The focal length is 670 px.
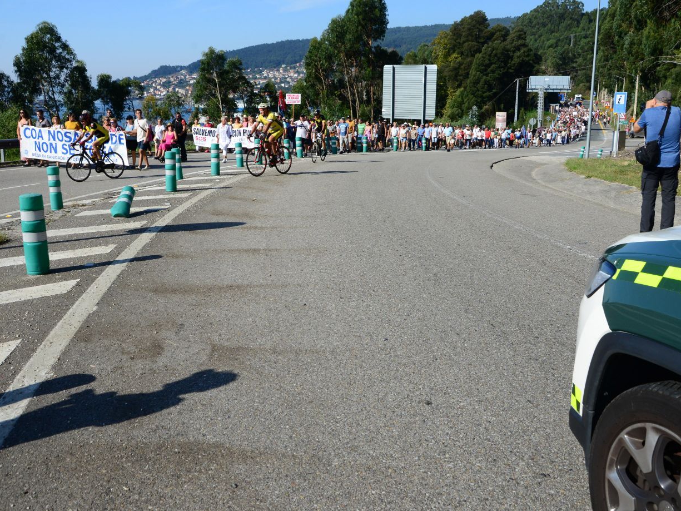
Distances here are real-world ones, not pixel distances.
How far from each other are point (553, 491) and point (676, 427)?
1.10 m

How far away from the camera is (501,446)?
3.56m

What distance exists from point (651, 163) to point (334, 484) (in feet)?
25.9

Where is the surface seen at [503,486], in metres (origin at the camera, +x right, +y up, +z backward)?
(0.77, -1.09, -3.19)

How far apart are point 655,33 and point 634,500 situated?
105 feet

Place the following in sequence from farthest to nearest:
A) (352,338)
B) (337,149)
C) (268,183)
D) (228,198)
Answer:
(337,149), (268,183), (228,198), (352,338)

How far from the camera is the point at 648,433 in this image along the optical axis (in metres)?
2.35

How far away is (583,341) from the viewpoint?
9.23 ft

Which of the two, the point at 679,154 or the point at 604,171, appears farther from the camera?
the point at 604,171

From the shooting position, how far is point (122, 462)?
3.43 m

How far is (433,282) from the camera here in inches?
272

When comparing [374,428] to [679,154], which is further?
[679,154]

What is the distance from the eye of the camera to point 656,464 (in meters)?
2.32

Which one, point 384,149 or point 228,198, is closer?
point 228,198

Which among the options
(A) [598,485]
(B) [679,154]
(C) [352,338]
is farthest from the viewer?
(B) [679,154]

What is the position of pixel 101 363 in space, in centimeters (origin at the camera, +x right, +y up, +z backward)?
(-171, -77, -478)

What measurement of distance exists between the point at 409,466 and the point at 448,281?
149 inches

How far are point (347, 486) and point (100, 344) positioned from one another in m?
2.76

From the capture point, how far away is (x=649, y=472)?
7.69ft

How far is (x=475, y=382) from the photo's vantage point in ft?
14.3

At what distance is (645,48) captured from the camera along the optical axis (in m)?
36.1

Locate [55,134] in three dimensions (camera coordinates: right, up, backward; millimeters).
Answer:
(-9026, 3818, -21093)

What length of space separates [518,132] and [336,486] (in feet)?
194
